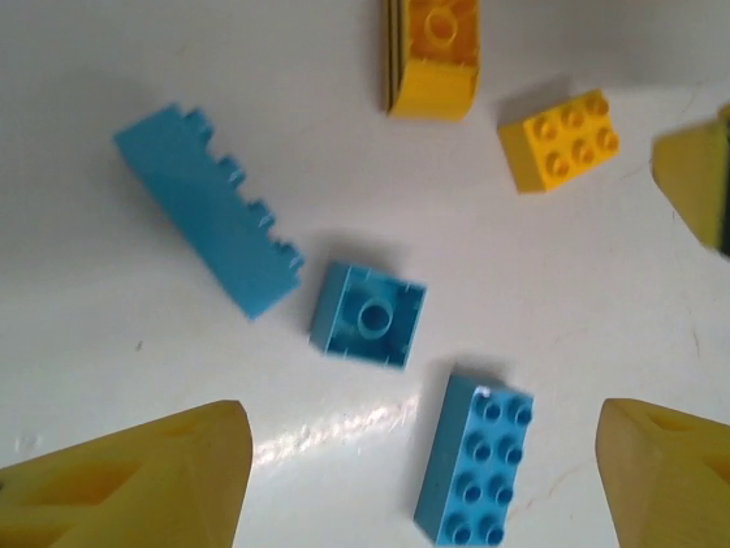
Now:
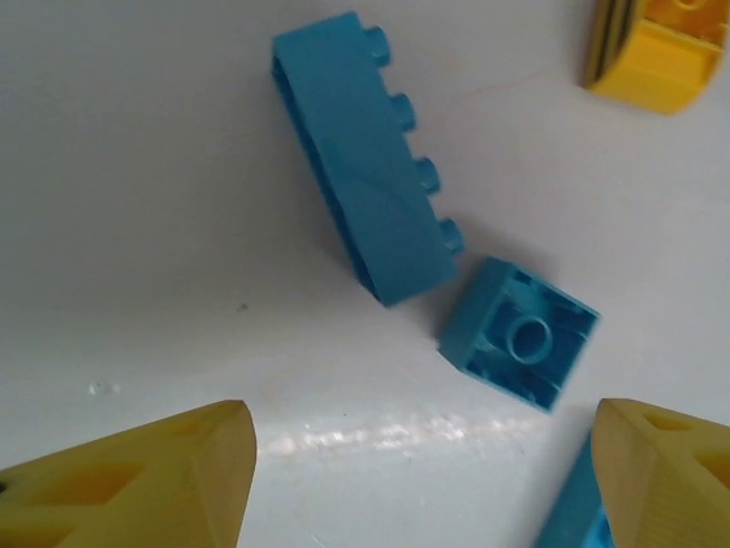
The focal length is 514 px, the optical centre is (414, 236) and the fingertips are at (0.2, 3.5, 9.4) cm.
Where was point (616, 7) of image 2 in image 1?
[393, 50]
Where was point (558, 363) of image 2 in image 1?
[401, 333]
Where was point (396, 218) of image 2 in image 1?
[241, 253]
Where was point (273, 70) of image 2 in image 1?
[120, 158]
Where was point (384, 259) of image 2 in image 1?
[238, 285]
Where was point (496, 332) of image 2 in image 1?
[347, 319]
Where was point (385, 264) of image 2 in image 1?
[243, 288]
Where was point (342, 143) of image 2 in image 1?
[186, 206]
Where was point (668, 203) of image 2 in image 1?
[471, 188]
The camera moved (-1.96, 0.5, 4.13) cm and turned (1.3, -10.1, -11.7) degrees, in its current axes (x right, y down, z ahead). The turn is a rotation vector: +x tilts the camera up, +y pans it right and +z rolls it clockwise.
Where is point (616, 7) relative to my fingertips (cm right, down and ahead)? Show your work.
Same point in image 1: (393, 50)
Lens distortion: small
Corrected for the turn = (393, 50) rotated by (-1.3, 10.1, 11.7) degrees = (521, 69)
Parallax in x = 521 - 616 = -95 px
Pixels from centre = 521 - 414 = 107 px
Depth = (focal length * move right - pixels from centre * move ahead) / parallax = (514 * (-1.96) - 107 * 4.13) / (-95) = (-1007.44 - 441.91) / (-95) = -1449.35 / (-95) = 15.3 cm
Right of the camera = (x - centre x) * depth / focal length = (616 - 414) * 15.3 / 514 = 6.0 cm
Down from the camera = (y - centre y) * depth / focal length = (7 - 236) * 15.3 / 514 = -6.8 cm
From the fingertips = (right, down, depth) - fingertips = (6.0, -6.8, 15.3) - (0.2, 3.5, 9.4) = (5.8, -10.3, 5.9) cm
Between the fingers? no
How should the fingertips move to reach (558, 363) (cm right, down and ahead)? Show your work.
Same point in image 1: (401, 333)
Lens distortion: small
Corrected for the turn = (401, 333) rotated by (-1.3, 10.1, 11.7) degrees = (471, 350)
Parallax in x = 471 - 558 = -87 px
Pixels from centre = 471 - 414 = 57 px
Depth = (focal length * move right - pixels from centre * move ahead) / parallax = (514 * (-1.96) - 57 * 4.13) / (-87) = (-1007.44 - 235.41) / (-87) = -1242.85 / (-87) = 14.3 cm
Right of the camera = (x - centre x) * depth / focal length = (558 - 414) * 14.3 / 514 = 4.0 cm
Down from the camera = (y - centre y) * depth / focal length = (363 - 236) * 14.3 / 514 = 3.5 cm
From the fingertips = (right, down, depth) - fingertips = (4.0, 3.5, 14.3) - (0.2, 3.5, 9.4) = (3.8, 0.0, 4.9) cm
Between the fingers? no
